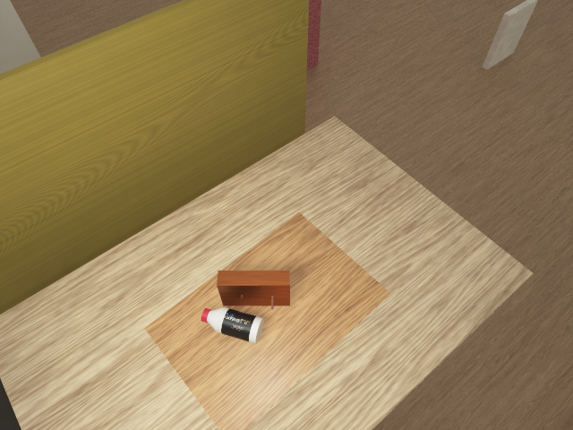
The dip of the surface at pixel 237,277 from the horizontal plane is 0 degrees.
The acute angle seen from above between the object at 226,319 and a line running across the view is 17 degrees.
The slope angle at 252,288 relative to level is 87 degrees.
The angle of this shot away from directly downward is 35 degrees.
